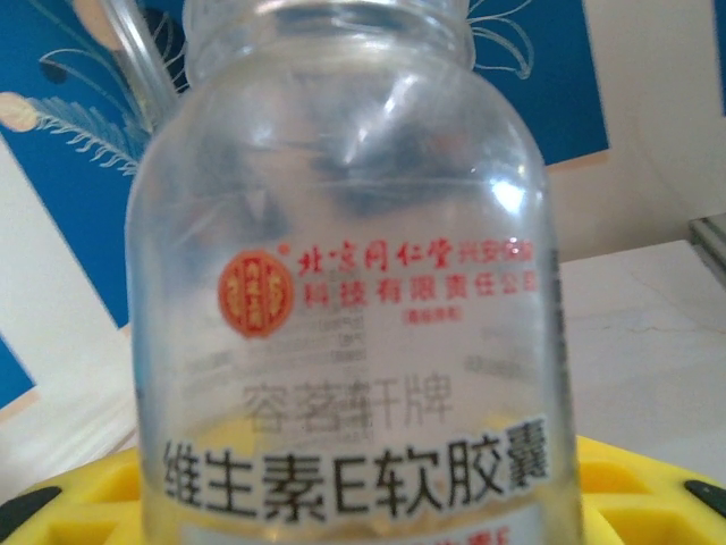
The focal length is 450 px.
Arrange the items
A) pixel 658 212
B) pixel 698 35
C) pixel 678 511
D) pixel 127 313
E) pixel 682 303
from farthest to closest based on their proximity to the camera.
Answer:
1. pixel 127 313
2. pixel 658 212
3. pixel 698 35
4. pixel 682 303
5. pixel 678 511

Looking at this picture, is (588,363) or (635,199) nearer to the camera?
(588,363)

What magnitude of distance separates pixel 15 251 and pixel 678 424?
0.707 m

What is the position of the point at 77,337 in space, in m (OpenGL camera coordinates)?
(-0.379, -0.087, -0.586)

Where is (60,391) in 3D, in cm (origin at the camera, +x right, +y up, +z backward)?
(-38.0, -15.0, -55.4)

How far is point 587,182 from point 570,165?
0.034m

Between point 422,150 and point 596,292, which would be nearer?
point 422,150

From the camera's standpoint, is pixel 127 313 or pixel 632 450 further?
pixel 127 313

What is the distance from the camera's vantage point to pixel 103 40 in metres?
0.697

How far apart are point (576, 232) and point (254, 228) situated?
0.683m

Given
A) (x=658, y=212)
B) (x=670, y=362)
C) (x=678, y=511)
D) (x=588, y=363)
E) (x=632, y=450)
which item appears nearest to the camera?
(x=678, y=511)

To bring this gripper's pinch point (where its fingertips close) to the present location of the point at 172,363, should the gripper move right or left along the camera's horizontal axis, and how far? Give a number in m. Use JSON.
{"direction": "left", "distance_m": 0.025}

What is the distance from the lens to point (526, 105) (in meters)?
0.605

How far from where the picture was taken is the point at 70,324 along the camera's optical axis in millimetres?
583

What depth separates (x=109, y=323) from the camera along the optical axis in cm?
63.0

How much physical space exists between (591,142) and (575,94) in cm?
6.7

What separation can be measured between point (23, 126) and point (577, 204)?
0.764 meters

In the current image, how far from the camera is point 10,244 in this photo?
541 mm

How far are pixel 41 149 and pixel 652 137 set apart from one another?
0.811 m

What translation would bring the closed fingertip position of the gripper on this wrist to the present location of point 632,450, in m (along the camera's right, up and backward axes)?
(0.188, -0.091, -0.217)

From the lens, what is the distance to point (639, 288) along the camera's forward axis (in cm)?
49.1

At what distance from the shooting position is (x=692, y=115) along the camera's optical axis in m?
0.548

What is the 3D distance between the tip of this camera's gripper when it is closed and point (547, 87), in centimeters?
61.7

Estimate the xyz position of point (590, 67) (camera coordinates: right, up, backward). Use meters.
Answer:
(0.288, 0.260, -0.562)

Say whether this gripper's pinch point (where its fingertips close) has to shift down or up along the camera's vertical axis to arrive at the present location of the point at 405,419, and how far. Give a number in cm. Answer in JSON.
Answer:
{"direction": "up", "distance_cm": 1.8}

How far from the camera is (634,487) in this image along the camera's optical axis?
6.2 cm

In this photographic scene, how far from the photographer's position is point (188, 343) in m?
0.055
